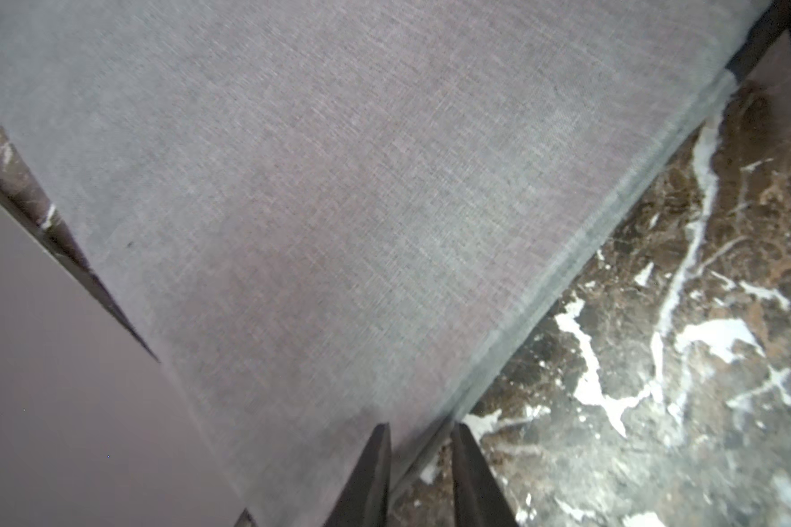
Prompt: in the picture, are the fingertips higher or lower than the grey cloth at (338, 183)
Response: Lower.

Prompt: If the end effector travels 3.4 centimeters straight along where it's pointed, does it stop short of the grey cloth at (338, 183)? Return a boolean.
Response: True

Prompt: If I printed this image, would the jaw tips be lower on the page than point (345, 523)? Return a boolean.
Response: False.

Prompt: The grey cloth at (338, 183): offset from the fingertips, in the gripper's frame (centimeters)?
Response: Left 3.1 centimeters, then up 6.3 centimeters, then forward 5.4 centimeters.

